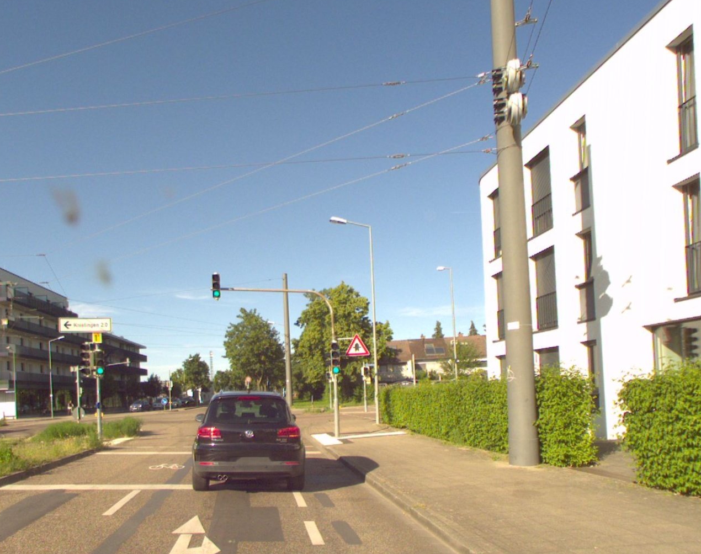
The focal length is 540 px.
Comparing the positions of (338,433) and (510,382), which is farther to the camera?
(338,433)

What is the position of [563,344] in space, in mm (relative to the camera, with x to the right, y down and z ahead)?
(5708, 1951, 16256)

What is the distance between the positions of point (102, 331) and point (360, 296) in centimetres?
3586

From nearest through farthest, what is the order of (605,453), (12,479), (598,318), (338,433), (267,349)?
(12,479) → (605,453) → (598,318) → (338,433) → (267,349)

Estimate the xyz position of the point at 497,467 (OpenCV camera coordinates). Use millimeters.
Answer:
(2545, 3363, 9783)

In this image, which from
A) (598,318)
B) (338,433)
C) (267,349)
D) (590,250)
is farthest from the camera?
(267,349)

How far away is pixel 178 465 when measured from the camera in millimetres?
10985

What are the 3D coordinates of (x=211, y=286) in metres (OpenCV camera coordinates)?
(-4.88, 0.27, 18.21)

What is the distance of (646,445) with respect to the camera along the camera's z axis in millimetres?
7748

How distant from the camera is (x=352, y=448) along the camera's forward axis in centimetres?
1366

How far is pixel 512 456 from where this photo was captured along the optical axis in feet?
32.9

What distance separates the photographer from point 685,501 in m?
6.65

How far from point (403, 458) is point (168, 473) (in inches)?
197

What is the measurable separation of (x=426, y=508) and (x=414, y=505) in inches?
9.2

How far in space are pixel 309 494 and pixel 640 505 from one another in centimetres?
416

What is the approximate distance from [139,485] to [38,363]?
205 ft

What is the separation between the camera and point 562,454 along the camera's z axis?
386 inches

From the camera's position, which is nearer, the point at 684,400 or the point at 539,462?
the point at 684,400

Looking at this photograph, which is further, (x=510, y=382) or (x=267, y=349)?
(x=267, y=349)

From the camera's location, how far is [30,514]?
19.5 feet

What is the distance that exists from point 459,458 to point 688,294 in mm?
5708

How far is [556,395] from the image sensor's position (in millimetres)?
10104

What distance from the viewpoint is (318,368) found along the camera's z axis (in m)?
48.2
